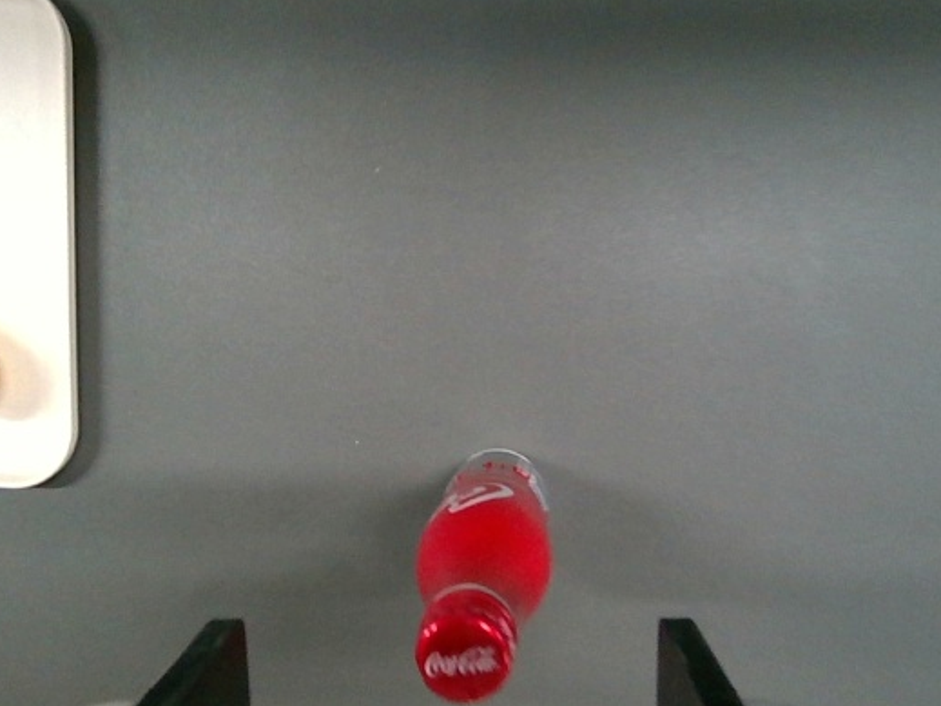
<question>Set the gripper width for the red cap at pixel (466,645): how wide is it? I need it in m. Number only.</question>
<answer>0.027</answer>
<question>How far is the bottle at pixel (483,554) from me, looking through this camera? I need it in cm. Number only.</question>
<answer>23.5</answer>
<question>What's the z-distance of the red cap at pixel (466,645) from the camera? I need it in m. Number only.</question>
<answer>0.190</answer>
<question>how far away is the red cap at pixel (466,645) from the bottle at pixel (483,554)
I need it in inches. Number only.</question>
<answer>1.9</answer>
